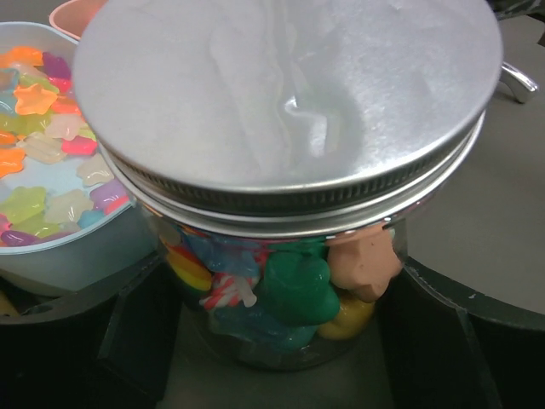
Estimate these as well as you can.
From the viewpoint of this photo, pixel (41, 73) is 19.6 cm away.
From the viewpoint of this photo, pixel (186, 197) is 6.1 cm away.
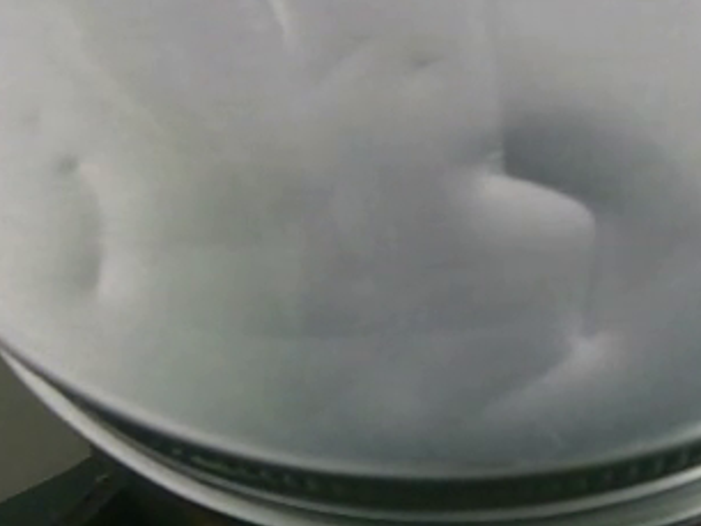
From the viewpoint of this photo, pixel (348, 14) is 6.8 cm away.
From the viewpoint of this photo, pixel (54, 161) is 6.6 cm away.
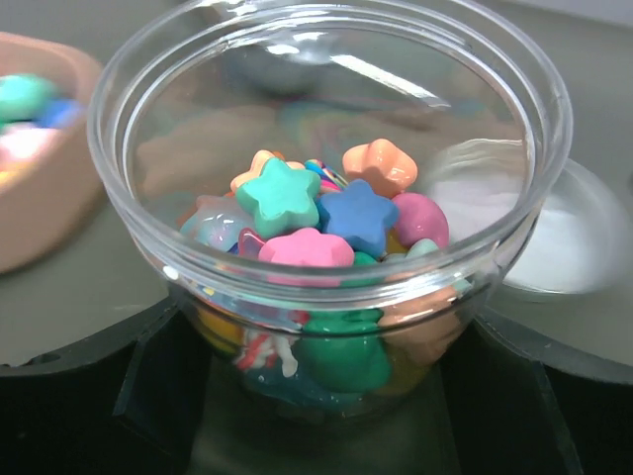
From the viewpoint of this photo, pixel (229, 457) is 10.5 cm away.
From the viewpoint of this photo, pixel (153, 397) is 9.1 cm away.
